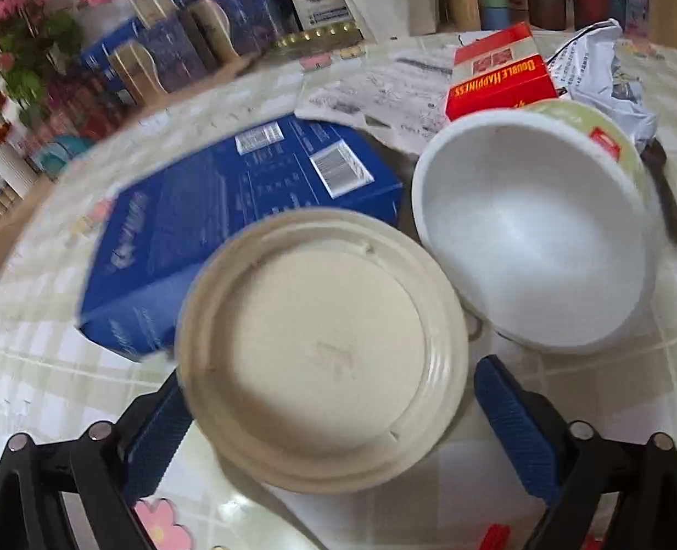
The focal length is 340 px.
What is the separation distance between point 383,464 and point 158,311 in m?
0.10

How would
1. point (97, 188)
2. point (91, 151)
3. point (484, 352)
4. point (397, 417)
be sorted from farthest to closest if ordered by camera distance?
point (91, 151)
point (97, 188)
point (484, 352)
point (397, 417)

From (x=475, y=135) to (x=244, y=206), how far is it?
96mm

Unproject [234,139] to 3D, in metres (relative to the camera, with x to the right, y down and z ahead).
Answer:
(-0.063, -0.082, 0.187)

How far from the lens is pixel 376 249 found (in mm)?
108

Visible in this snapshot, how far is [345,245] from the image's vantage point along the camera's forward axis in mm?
111

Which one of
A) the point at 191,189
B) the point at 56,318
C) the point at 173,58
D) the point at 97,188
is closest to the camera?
the point at 191,189

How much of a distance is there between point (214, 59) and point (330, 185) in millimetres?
659

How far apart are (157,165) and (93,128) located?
1.485 ft

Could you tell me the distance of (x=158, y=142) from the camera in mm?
343

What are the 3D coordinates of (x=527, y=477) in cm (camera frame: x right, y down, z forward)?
(4.8, 5.2, 6.4)

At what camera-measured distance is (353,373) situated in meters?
0.10

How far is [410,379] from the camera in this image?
100 mm

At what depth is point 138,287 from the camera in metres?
0.12

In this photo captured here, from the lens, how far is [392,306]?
106mm

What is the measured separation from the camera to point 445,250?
4.93 inches

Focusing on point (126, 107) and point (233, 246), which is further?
point (126, 107)

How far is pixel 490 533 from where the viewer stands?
0.08m

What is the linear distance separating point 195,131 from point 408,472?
363 mm

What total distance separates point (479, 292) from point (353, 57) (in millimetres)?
324

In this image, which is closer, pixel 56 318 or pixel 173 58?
pixel 56 318

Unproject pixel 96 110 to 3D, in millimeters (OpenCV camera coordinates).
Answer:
(-535, -357, 537)
